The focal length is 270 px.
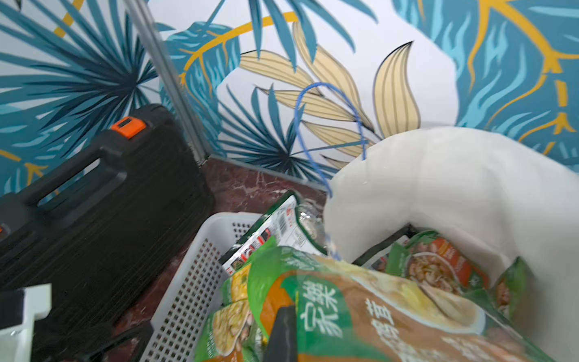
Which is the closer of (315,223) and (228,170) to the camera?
(315,223)

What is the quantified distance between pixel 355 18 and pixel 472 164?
0.276m

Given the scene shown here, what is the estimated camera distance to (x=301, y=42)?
0.495 m

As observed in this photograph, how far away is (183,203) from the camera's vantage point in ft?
1.953

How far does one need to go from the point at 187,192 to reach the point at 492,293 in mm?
575

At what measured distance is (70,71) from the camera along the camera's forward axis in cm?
54.4

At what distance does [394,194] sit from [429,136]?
106 mm

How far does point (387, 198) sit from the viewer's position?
0.430 meters

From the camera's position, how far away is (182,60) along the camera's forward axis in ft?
2.212

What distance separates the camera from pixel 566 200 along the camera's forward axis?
11.80 inches

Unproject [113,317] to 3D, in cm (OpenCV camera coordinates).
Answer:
(-32.6, 23.5, 53.4)

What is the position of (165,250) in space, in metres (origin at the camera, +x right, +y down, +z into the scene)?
(-0.258, 0.134, 0.591)

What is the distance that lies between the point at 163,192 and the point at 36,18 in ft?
1.163

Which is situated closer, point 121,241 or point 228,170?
point 121,241

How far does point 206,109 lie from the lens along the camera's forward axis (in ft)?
2.471

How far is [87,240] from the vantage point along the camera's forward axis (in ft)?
1.472

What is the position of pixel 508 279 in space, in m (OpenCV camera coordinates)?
(0.316, 0.132, 0.390)

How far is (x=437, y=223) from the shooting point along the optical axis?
497 millimetres

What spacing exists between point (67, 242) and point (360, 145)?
0.534 metres

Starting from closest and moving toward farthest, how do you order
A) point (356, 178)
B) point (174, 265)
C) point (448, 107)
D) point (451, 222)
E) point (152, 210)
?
point (356, 178) → point (448, 107) → point (451, 222) → point (152, 210) → point (174, 265)

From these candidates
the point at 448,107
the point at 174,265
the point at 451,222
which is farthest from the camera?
the point at 174,265

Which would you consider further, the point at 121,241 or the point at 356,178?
the point at 121,241

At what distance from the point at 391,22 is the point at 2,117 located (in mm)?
662
